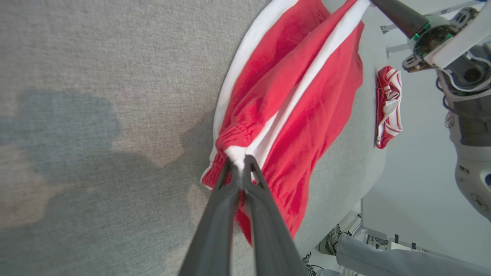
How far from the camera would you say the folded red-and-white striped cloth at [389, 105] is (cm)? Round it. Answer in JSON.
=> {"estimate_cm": 44}
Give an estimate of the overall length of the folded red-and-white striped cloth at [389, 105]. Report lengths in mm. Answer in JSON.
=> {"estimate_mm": 183}
